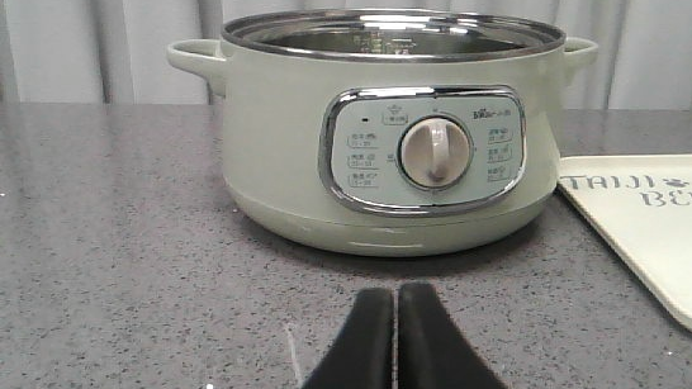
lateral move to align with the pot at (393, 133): Right 0.4 centimetres.
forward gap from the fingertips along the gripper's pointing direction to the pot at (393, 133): 22.4 centimetres.
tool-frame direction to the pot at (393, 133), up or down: Down.
